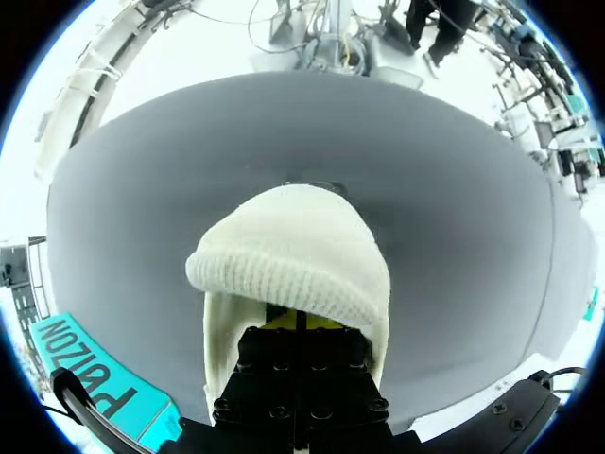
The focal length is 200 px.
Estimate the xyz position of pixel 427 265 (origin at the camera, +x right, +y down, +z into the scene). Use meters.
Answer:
(0.106, 0.028, 0.143)

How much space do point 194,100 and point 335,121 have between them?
0.488 feet

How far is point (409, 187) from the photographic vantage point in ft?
0.472

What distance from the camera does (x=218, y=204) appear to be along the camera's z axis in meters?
0.152

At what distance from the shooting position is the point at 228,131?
0.497 ft

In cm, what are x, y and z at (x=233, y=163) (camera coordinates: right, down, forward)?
(-5.6, -5.7, 15.1)

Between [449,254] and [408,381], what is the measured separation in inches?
5.46

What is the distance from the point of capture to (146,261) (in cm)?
15.7

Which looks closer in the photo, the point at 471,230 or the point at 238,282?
the point at 238,282

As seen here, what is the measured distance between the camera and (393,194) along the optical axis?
14.5 cm

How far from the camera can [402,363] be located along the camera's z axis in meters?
0.144

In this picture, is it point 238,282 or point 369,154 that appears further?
point 369,154

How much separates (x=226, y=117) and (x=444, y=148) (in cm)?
20.6

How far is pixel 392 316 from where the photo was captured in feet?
0.475

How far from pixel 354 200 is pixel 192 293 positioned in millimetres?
159

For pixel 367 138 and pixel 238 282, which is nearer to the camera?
pixel 238 282

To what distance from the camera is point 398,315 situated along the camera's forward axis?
0.474 ft
